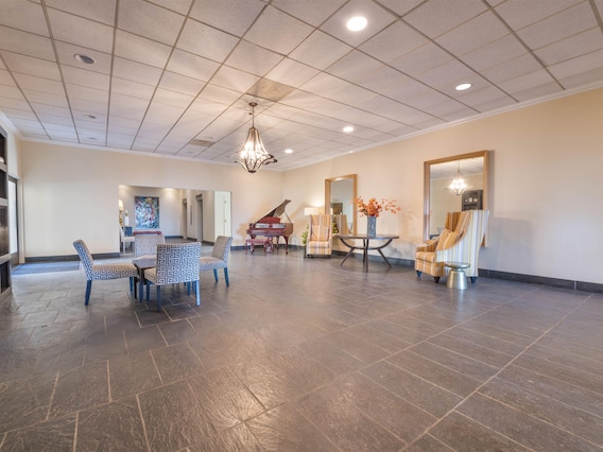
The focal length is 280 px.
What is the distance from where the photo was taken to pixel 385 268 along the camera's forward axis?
19.7 ft

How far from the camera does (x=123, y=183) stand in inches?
301

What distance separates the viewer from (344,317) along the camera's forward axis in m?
2.98

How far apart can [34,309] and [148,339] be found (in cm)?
189

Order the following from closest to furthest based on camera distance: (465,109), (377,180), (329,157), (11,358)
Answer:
(11,358), (465,109), (377,180), (329,157)

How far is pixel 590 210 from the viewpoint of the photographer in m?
4.05

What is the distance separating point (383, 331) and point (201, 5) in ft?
11.1

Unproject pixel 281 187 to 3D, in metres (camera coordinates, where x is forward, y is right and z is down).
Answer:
(10.51, -0.76, -1.47)

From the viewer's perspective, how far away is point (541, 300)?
365 cm

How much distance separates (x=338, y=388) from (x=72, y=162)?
848 centimetres

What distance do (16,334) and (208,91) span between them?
3571mm

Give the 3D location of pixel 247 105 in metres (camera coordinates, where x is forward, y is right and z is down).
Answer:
(4.59, -0.90, -2.00)

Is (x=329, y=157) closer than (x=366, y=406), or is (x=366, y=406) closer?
(x=366, y=406)

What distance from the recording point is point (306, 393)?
168 centimetres

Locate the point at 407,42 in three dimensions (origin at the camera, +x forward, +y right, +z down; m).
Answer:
(3.00, 1.13, -1.96)

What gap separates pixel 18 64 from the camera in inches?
129

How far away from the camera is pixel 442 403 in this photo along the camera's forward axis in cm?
160

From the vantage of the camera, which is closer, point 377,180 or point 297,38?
point 297,38

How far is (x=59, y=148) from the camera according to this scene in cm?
683

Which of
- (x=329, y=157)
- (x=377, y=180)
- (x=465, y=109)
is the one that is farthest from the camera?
(x=329, y=157)

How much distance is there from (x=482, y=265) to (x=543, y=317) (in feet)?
7.50

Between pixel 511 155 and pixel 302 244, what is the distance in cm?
638

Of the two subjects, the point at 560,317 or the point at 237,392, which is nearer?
the point at 237,392
